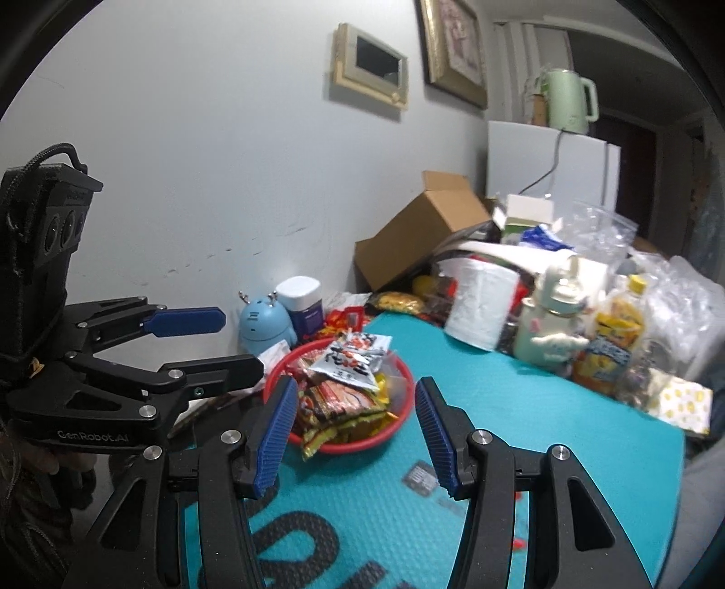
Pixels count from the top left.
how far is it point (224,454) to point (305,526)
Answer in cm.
23.9
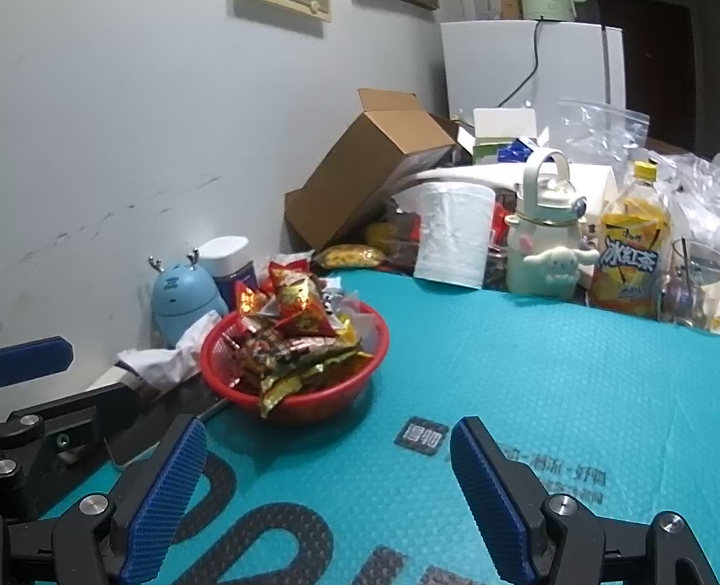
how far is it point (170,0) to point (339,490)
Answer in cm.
58.7
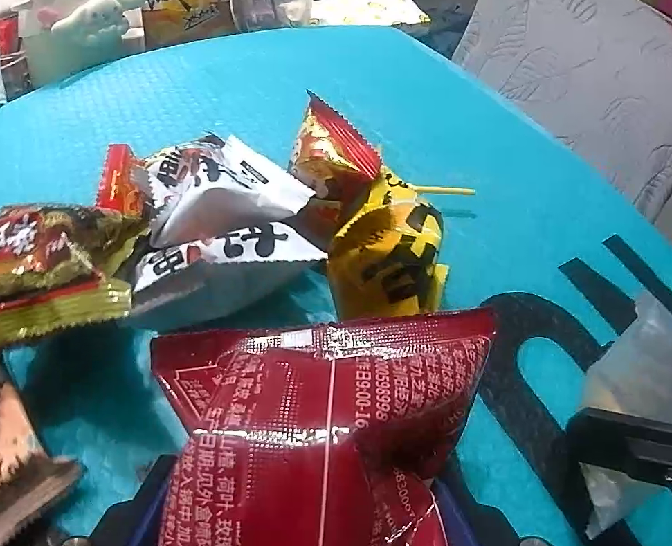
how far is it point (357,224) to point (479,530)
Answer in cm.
9.3
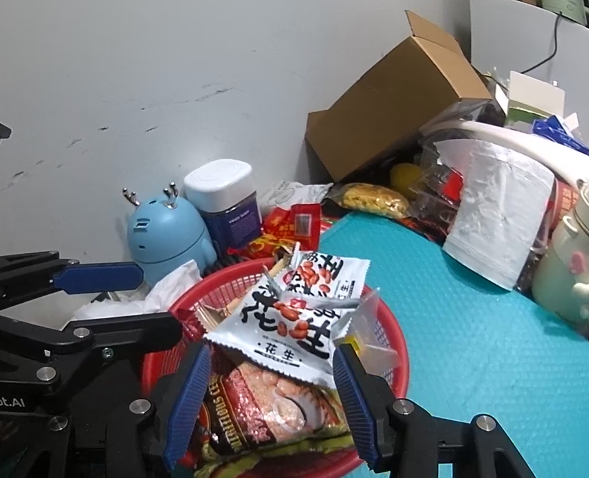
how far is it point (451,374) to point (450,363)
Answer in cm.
1.0
